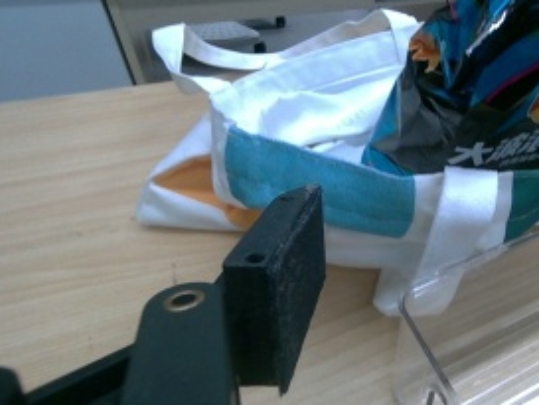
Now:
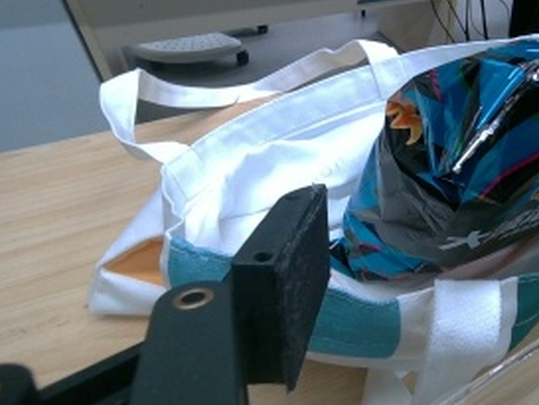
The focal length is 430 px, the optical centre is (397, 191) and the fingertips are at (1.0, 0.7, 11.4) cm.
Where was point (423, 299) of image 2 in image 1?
[434, 181]
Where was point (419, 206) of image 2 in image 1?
[434, 119]
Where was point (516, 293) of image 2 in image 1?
[511, 188]
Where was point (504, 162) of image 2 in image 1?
[504, 73]
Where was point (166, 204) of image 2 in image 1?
[214, 122]
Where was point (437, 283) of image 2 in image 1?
[447, 169]
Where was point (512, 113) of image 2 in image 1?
[512, 22]
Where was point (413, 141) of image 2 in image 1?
[431, 69]
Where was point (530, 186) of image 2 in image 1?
[526, 99]
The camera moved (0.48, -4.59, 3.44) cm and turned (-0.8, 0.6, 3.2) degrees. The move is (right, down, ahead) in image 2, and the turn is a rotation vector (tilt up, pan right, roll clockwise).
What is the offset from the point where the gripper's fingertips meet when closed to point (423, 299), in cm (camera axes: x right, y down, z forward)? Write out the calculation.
Match in image 1: (434, 181)
Lens distortion: small
With the camera's turn undone = (434, 181) rotated by (0.8, -0.6, -3.2) degrees = (429, 173)
Shift in y = 173 - 299 = -126 px
Pixels from centre = 173 - 191 = -18 px
Depth = (focal length * move down - pixels from centre * move ahead) / shift = (430 * (-4.59) - (-18) * 3.44) / (-126) = (-1973.7 - (-61.92)) / (-126) = -1911.78 / (-126) = 15.2 cm
Right of the camera = (x - centre x) * depth / focal length = (423 - 397) * 15.2 / 430 = 0.9 cm
Down from the camera = (y - centre y) * depth / focal length = (299 - 191) * 15.2 / 430 = 3.8 cm
From the fingertips = (right, down, depth) - fingertips = (0.9, 3.8, 15.2) - (1.0, 0.7, 11.4) = (-0.1, 3.1, 3.8) cm
If I closed now, would that point be between the fingertips? no
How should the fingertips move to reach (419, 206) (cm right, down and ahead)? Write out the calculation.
Match in image 1: (434, 119)
Lens distortion: small
With the camera's turn undone = (434, 119) rotated by (0.8, -0.6, -3.2) degrees = (425, 111)
Shift in y = 111 - 206 = -95 px
Pixels from centre = 111 - 191 = -80 px
Depth = (focal length * move down - pixels from centre * move ahead) / shift = (430 * (-4.59) - (-80) * 3.44) / (-95) = (-1973.7 - (-275.2)) / (-95) = -1698.5 / (-95) = 17.9 cm
Right of the camera = (x - centre x) * depth / focal length = (419 - 397) * 17.9 / 430 = 0.9 cm
Down from the camera = (y - centre y) * depth / focal length = (206 - 191) * 17.9 / 430 = 0.6 cm
From the fingertips = (right, down, depth) - fingertips = (0.9, 0.6, 17.9) - (1.0, 0.7, 11.4) = (-0.1, -0.1, 6.5) cm
If I closed now, would that point be between the fingertips? no
